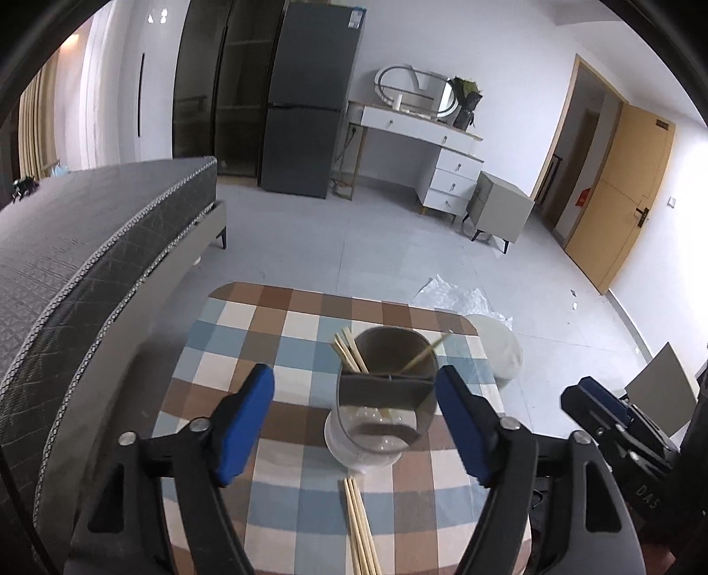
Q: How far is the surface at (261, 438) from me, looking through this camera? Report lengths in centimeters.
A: approximately 33.2 cm
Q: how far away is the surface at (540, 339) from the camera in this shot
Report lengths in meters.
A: approximately 1.182 m
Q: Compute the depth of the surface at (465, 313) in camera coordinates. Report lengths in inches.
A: approximately 44.7 in
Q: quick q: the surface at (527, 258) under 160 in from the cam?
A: yes
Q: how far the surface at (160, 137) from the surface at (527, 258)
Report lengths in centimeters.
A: approximately 317.8 cm
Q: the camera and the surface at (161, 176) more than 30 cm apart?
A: yes
